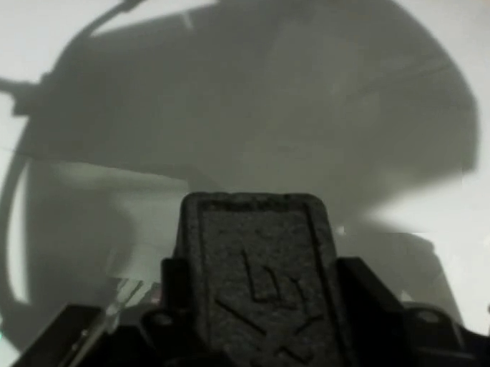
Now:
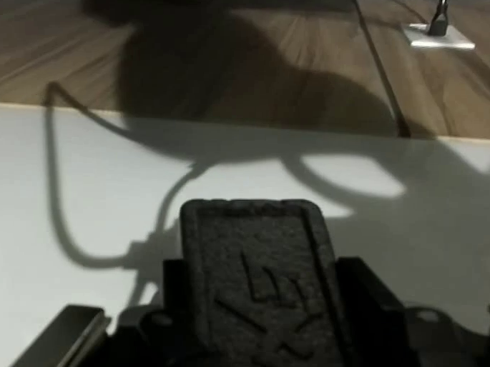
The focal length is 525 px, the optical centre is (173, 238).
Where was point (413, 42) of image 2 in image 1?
out of view
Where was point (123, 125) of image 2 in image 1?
out of view
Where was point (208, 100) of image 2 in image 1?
out of view
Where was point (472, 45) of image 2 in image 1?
out of view
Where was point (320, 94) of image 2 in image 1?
out of view
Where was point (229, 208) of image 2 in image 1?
moved
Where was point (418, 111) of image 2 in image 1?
out of view
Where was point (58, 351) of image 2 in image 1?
on the gripper
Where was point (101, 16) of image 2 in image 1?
out of view
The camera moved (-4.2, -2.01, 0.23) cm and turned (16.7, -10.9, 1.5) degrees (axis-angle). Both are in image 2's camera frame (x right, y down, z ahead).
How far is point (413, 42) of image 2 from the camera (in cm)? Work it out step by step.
Match in image 1: out of view, so can't triangulate
Depth ≈ 77.1 cm
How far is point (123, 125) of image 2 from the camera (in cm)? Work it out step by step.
Match in image 1: out of view, so can't triangulate
Depth ≈ 49.7 cm
